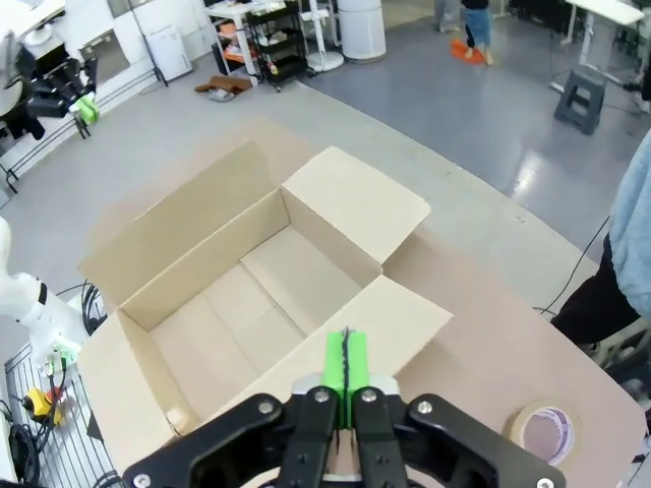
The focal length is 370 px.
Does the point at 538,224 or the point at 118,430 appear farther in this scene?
the point at 538,224

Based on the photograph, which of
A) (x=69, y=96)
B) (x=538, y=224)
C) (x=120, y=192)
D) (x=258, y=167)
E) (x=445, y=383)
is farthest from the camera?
(x=120, y=192)

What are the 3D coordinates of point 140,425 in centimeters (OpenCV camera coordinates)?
(-23.3, 22.6, 41.7)

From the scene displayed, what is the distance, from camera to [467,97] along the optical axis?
7.048 feet

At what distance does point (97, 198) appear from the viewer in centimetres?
231.0

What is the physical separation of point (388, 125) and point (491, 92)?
84.5 centimetres

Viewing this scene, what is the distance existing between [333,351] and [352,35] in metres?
2.938

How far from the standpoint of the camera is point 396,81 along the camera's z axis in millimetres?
2384

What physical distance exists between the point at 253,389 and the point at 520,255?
1390mm

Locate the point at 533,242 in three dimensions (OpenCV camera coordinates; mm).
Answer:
(966, -56, 1455)

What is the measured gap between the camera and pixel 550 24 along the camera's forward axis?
2.746 meters

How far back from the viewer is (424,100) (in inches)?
86.20

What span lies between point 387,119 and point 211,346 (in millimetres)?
1922

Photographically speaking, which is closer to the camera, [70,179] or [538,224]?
[538,224]

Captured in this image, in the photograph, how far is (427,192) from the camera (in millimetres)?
1721

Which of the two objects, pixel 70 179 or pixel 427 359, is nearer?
pixel 427 359

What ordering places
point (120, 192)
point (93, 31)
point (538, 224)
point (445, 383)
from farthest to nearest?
point (93, 31) → point (120, 192) → point (538, 224) → point (445, 383)

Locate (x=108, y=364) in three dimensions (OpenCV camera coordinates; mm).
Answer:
(-315, 165, 481)

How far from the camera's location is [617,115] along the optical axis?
6.087 feet

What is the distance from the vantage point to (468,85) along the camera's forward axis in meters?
2.234

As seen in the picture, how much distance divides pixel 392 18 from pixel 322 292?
11.985 feet

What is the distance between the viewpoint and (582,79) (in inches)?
63.10

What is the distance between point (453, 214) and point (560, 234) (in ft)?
1.764
